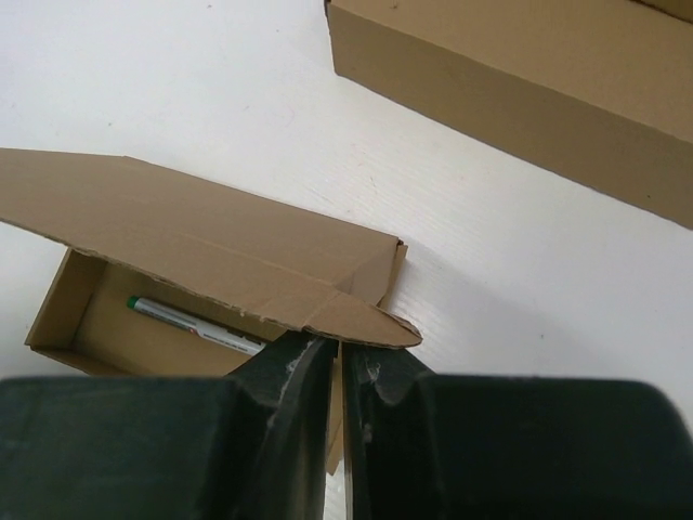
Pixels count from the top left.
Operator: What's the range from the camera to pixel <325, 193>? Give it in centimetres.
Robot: The depth is 29.1 cm.
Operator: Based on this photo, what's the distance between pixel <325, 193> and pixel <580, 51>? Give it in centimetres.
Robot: About 16.9 cm.
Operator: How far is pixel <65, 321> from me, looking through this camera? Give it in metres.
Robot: About 0.274 m from the camera.
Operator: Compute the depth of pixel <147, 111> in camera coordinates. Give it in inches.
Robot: Roughly 12.8 in from the viewpoint.
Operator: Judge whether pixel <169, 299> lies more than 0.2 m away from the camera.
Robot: yes
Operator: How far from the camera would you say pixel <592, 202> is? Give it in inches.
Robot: Approximately 10.6 in.
